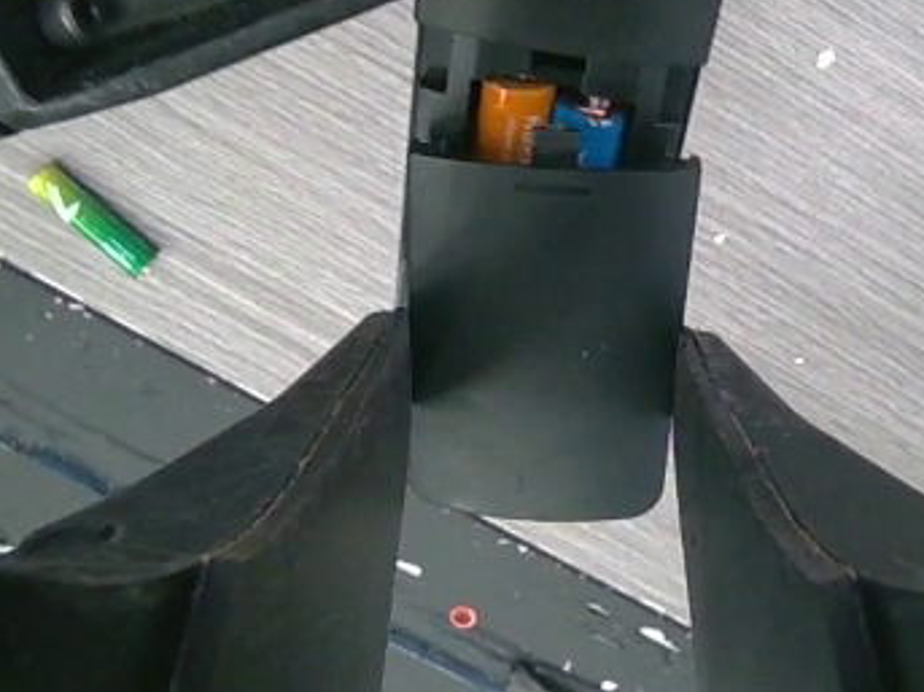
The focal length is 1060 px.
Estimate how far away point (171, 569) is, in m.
0.058
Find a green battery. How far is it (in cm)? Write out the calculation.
Location: (52, 184)
Edge pixels: (36, 172), (147, 266)
Span in the image = √((147 - 36)² + (266 - 172)²) = 145 px
True span ≈ 4.3 cm
Depth = focal length · true span / span in the image = 1060 · 4.3 / 145 = 31.4 cm
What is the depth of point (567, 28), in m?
0.130
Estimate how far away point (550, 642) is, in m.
0.377
